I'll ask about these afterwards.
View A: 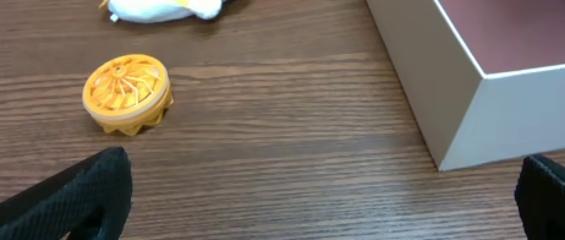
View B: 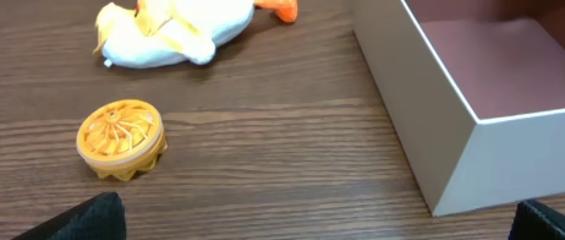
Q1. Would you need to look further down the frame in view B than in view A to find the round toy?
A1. yes

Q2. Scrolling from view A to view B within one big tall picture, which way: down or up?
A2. up

